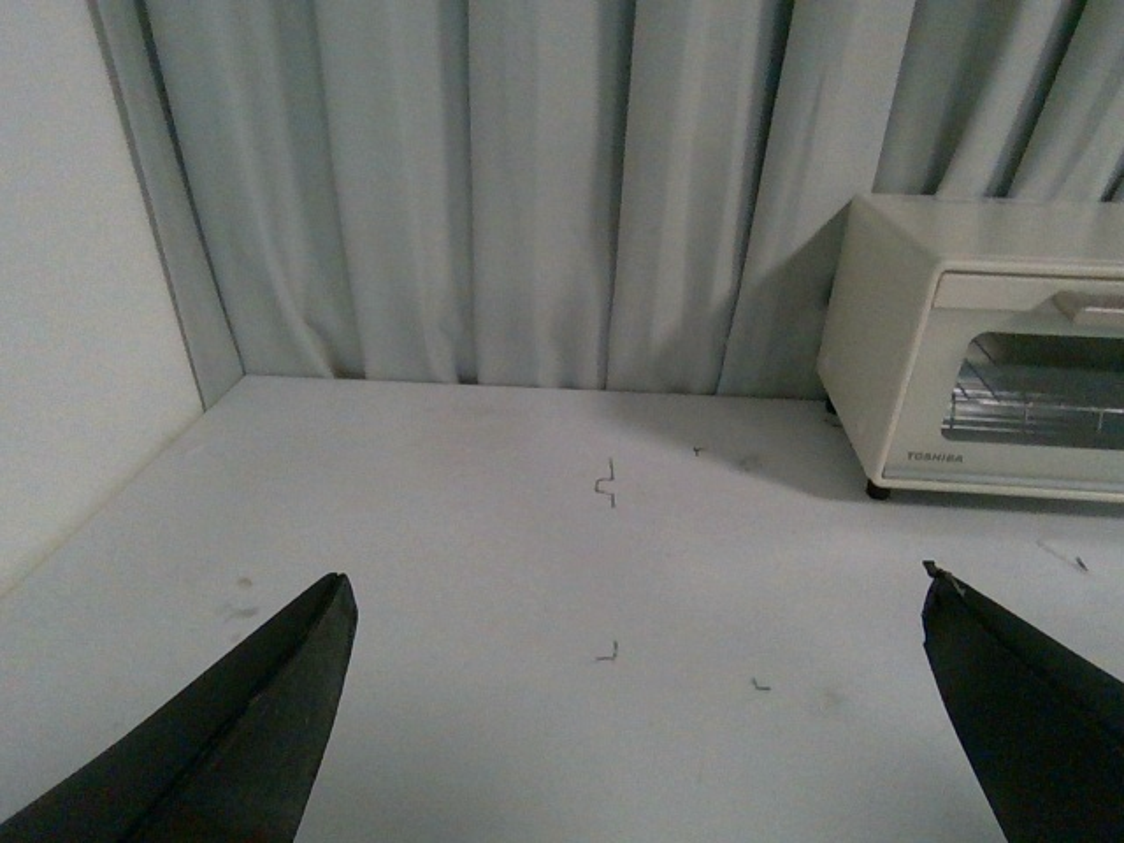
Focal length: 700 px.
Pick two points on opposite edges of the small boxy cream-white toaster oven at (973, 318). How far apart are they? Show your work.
Actual size ≈ 22.8 cm
Opposite edges: (969, 491), (976, 201)
Size in pixels = √((976 - 969)² + (491 - 201)²) = 290 px
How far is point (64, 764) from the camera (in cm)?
35.5
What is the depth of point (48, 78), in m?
0.47
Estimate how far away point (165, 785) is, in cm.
6.2
